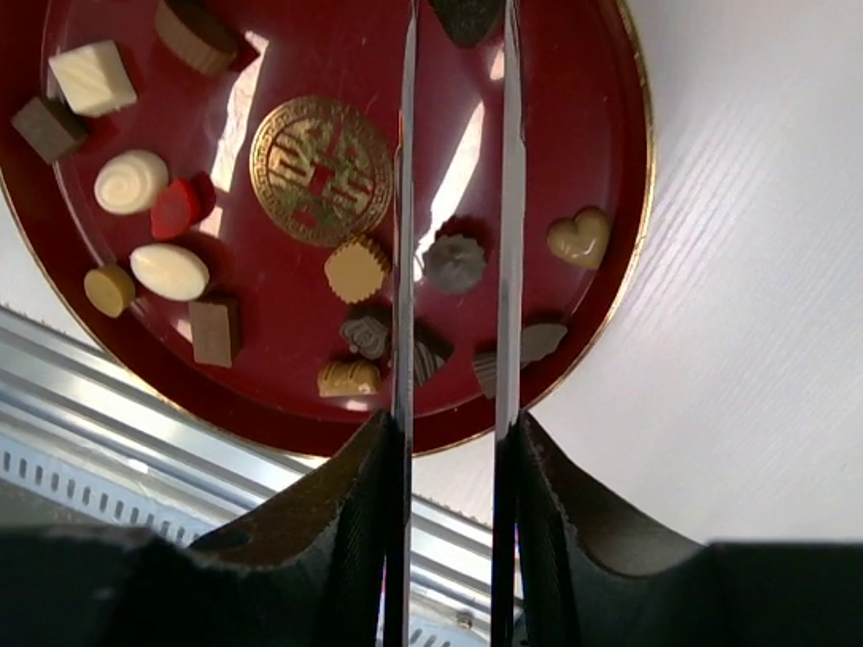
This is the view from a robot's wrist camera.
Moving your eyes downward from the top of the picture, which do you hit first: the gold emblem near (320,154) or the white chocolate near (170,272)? the gold emblem
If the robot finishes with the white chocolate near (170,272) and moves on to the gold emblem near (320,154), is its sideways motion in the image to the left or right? right
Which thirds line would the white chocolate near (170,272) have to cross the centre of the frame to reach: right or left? right
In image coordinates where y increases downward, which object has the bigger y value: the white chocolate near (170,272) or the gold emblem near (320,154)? the white chocolate
